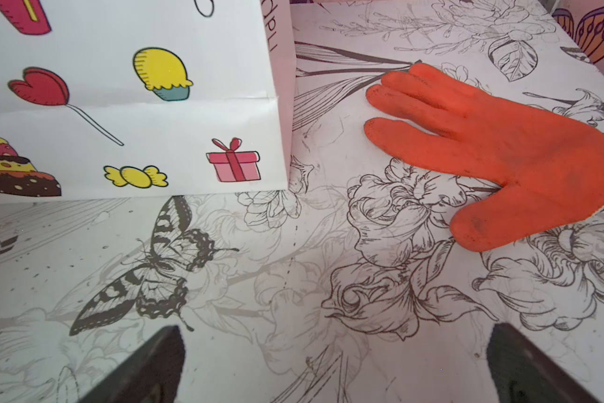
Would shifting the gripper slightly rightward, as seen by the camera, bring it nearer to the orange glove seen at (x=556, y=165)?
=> yes
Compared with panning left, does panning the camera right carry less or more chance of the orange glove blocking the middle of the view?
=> more
